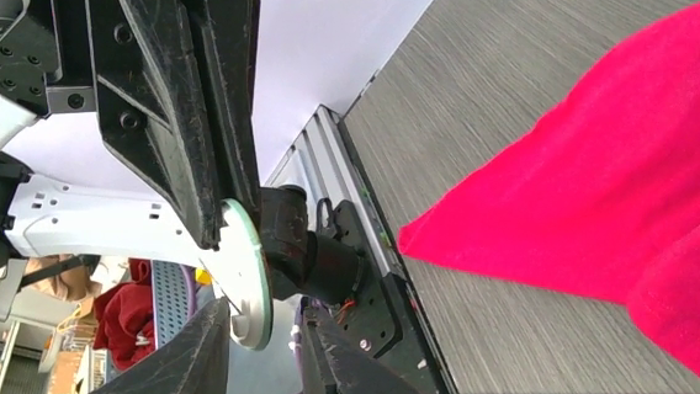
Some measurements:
How far must you still advance to be level with the red garment near x=629, y=209, in cm? Spell it out.
=> Thirteen centimetres
Tell me whether the red garment near x=629, y=209 is left or right of the end effector.
=> Right
